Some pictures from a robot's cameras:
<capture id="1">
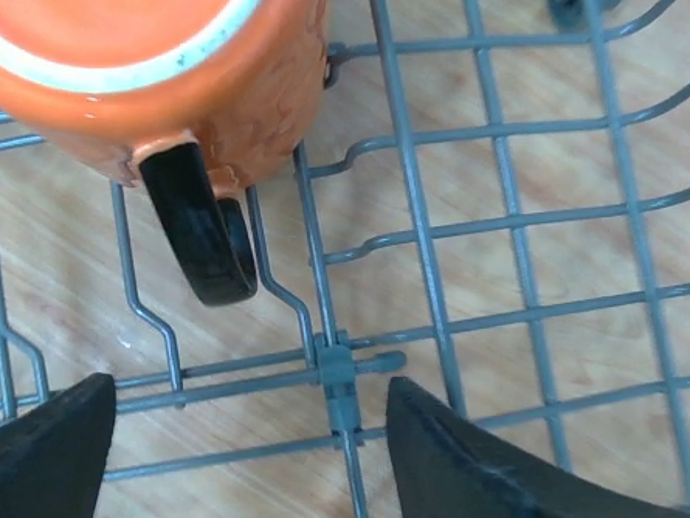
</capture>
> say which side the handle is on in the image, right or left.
Left
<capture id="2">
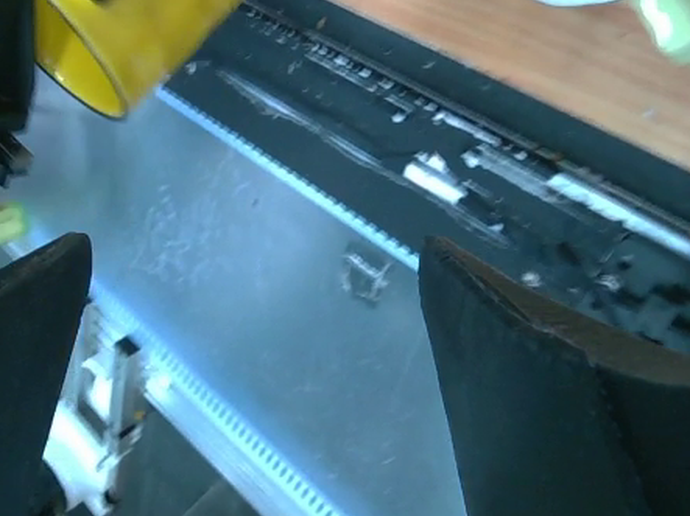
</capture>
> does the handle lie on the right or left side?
Right
